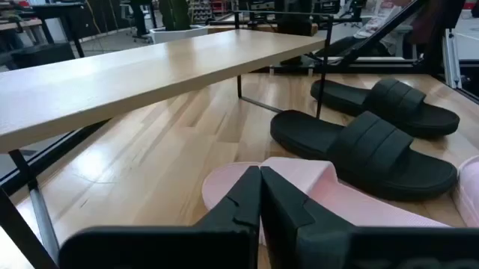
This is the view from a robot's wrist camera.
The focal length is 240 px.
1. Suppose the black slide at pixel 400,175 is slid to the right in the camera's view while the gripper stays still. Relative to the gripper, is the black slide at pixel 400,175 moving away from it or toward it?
Away from it
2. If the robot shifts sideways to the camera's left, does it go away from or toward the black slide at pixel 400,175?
Away from
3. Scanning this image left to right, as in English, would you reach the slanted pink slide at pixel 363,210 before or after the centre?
After
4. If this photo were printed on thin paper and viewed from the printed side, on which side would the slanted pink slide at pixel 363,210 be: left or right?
Right
